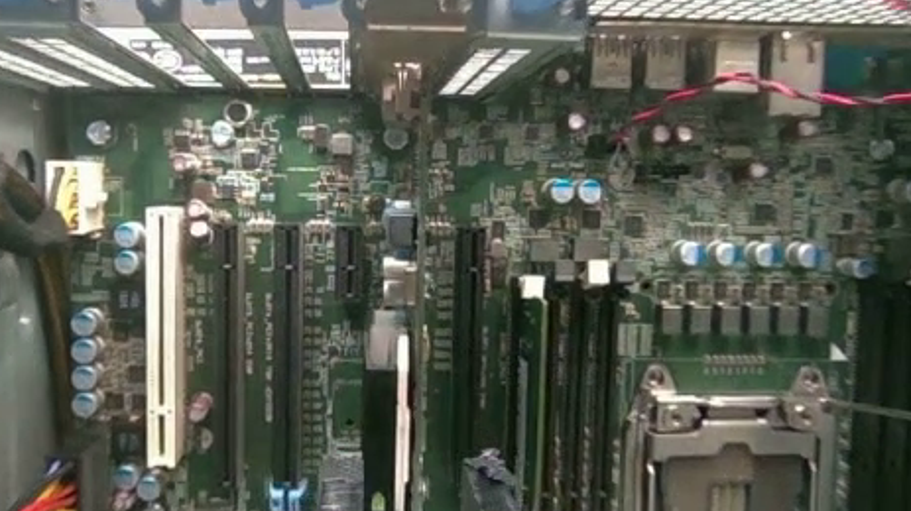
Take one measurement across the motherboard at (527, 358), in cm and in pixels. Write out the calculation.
True size ≈ 27.6 cm
Opposite edges: (73, 411), (863, 319)
Size in the image = √((863 − 73)² + (411 − 319)²) = 795 px
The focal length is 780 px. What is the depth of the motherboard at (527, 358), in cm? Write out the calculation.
Distance from the camera = focal length × true size ÷ size in the image = 780 × 27.6 ÷ 795 = 27.1 cm
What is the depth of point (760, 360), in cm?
27.2
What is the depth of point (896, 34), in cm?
23.9
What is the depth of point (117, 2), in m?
0.156
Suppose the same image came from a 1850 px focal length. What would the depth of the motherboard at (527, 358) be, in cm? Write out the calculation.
Distance from the camera = focal length × true size ÷ size in the image = 1850 × 27.6 ÷ 795 = 64.2 cm
